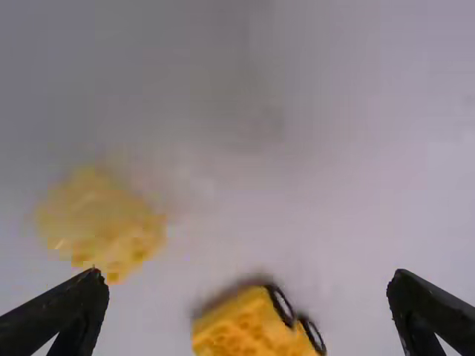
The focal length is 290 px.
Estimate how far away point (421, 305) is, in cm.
7.8
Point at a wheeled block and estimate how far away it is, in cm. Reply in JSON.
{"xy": [251, 325], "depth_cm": 16.6}
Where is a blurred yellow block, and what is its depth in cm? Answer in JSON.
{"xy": [104, 227], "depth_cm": 12.2}
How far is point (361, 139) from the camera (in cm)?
14.5
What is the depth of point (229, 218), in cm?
15.3
